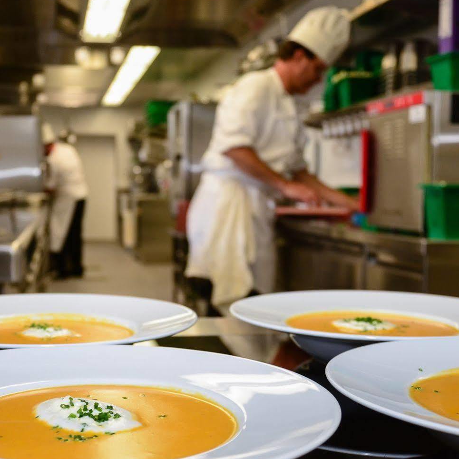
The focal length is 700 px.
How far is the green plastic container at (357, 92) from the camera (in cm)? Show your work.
Edge pixels: (333, 88), (380, 88)
Physical span: about 26.8 cm
Apparent span = 380 - 333 = 47 px
Distance = focal length * physical span / apparent span = 700 * 26.8 / 47 = 399.1 cm
